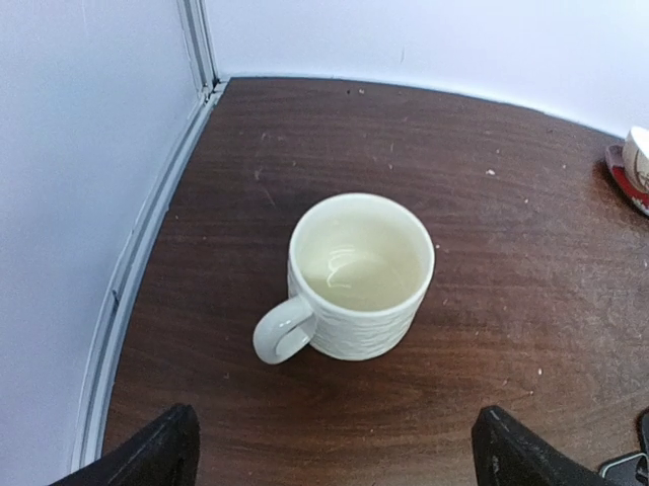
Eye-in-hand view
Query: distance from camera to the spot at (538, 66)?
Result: 424mm
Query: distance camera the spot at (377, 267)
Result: 253mm
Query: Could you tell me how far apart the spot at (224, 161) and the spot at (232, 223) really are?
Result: 91mm
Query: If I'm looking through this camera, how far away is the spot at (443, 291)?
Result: 292mm
